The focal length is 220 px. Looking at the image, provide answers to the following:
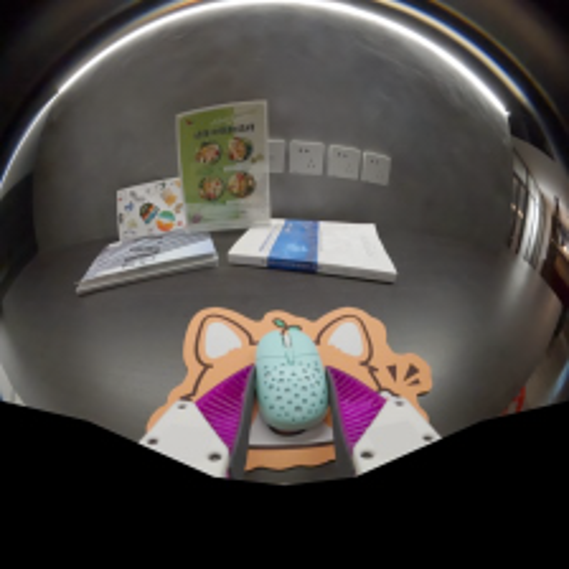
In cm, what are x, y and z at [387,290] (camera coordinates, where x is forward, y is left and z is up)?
(34.1, -16.9, -1.1)

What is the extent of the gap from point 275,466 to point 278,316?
0.581 ft

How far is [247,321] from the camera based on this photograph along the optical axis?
0.260 metres

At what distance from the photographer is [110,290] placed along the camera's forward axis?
0.995 ft

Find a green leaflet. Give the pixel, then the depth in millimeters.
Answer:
(222, 148), 410 millimeters

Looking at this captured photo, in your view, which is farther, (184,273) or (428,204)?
(428,204)

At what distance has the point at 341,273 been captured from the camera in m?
0.367

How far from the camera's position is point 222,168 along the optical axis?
1.431ft

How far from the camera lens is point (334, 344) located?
0.234 m

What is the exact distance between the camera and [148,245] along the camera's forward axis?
0.430 meters

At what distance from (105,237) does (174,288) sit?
1.629 ft

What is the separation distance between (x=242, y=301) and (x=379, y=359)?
19.2 cm

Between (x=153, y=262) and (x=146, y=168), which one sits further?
(x=146, y=168)

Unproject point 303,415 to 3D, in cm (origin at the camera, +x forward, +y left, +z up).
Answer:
(13.1, -1.3, -8.9)

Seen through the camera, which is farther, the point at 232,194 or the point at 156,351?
the point at 232,194

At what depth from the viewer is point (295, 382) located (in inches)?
5.64

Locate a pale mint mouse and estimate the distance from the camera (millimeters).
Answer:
[293,387], 140 millimeters

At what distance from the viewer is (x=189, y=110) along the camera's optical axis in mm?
397

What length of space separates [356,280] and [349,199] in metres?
0.322
